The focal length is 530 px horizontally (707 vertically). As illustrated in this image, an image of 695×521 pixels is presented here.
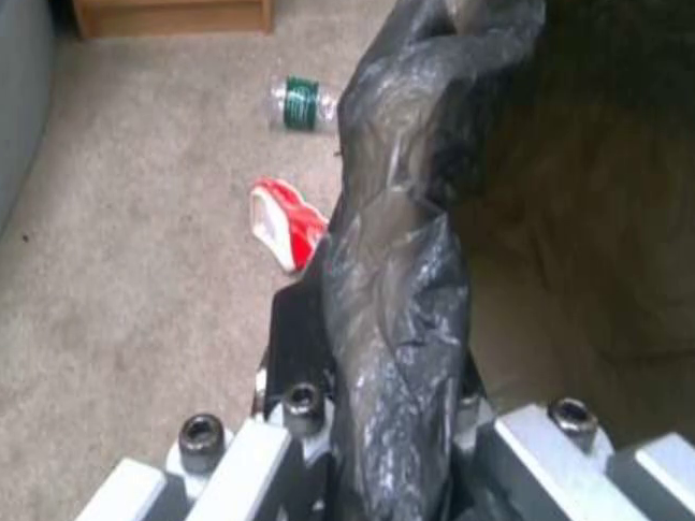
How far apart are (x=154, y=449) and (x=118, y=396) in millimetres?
81

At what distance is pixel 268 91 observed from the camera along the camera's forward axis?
3.331ft

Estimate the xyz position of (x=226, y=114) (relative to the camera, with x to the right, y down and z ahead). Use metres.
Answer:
(-0.227, -0.203, 0.976)

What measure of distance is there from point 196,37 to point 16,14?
14.71 inches

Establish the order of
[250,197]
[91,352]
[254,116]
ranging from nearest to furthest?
[91,352]
[250,197]
[254,116]

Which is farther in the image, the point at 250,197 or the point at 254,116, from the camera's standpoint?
the point at 254,116

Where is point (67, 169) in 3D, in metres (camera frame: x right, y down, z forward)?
(-0.484, -0.118, 0.881)

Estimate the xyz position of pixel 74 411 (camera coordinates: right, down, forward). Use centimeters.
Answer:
(-34.4, 14.3, 64.5)

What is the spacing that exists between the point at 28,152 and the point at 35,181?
0.134ft

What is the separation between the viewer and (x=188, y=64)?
41.60 inches

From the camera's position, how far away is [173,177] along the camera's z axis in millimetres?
880

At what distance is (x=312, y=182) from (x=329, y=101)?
5.05 inches

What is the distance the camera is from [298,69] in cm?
105.8

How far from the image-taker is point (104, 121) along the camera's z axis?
94.9 cm

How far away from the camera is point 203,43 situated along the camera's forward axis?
1101 millimetres

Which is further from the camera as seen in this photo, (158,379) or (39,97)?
(39,97)

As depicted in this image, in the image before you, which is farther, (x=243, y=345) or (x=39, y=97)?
(x=39, y=97)

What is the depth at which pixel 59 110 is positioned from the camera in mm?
960

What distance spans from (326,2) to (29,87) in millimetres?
639

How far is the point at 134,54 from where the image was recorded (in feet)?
3.510

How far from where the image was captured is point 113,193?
855 mm

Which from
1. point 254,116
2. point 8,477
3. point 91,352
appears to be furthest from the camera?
point 254,116

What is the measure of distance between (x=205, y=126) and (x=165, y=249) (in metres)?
0.234
